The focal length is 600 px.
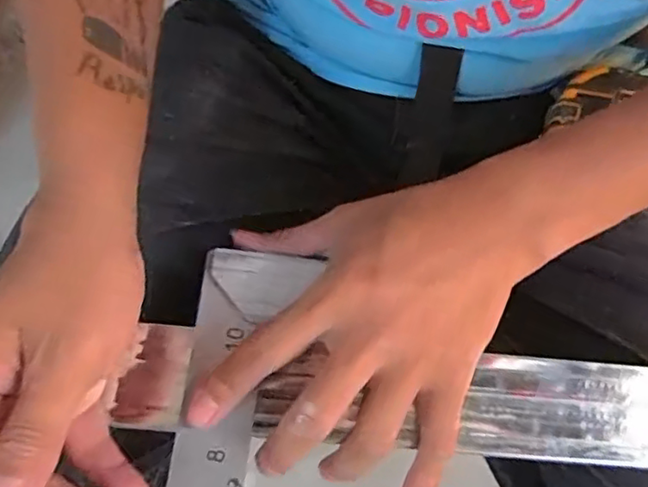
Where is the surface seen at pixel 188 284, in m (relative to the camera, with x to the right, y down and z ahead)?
(-0.074, 0.023, 0.335)

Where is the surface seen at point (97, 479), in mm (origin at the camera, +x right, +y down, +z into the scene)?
(-99, 105, 267)

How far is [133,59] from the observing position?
310 millimetres

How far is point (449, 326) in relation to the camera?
0.874ft

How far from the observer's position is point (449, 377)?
26.6 cm

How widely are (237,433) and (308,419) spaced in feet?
0.15

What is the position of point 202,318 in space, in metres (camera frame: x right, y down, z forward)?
(-0.060, 0.039, 0.305)

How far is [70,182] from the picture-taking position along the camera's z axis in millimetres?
265

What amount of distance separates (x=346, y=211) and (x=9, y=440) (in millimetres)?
175

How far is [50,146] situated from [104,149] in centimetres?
2.2

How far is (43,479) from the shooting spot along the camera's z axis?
0.22m

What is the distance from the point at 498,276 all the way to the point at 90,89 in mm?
206

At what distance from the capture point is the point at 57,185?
26.6 centimetres

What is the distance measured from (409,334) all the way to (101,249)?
134 millimetres

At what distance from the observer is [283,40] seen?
401 mm

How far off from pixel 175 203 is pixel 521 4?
8.40 inches

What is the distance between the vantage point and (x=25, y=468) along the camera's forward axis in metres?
0.22

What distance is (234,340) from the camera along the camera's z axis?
29.9 centimetres
